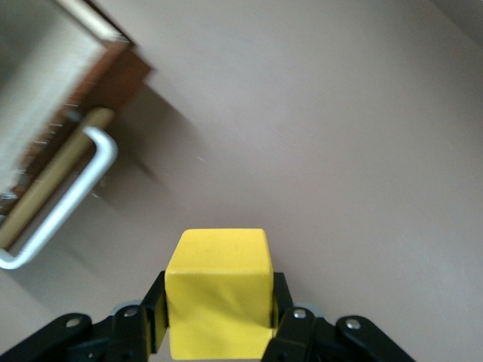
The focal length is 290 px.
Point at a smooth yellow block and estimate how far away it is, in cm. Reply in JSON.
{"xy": [219, 290], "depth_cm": 13.1}
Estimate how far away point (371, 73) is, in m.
0.403
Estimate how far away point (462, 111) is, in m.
0.399
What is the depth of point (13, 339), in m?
0.450
